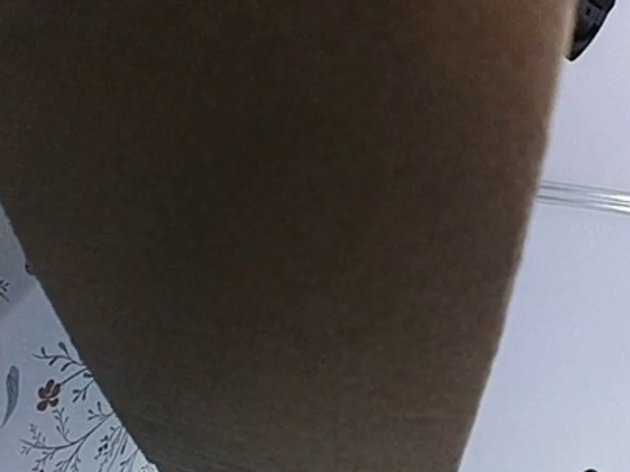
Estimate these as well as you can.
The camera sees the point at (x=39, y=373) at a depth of twenty-five centimetres.
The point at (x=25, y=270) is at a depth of twenty-three centimetres.
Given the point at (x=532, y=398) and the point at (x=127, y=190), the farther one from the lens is the point at (x=532, y=398).
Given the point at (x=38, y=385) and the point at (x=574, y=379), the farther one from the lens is the point at (x=574, y=379).
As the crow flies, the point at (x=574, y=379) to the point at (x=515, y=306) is sixteen centimetres.
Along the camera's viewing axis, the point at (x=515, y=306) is eighty-six centimetres out.
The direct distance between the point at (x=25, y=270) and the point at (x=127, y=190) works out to twenty-three centimetres.
